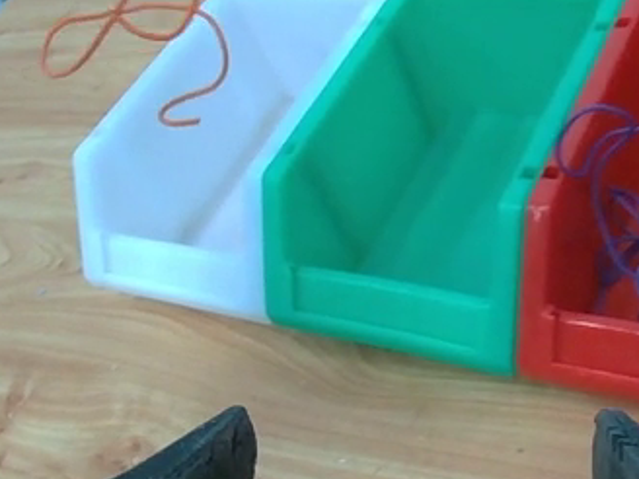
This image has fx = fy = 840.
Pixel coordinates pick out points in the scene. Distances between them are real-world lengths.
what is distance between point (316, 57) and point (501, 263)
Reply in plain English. 23.2 centimetres or so.
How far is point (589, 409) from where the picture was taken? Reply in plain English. The camera is 31.9 centimetres from point (589, 409).
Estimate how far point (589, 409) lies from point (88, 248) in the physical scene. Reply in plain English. Around 26.4 centimetres, point to point.
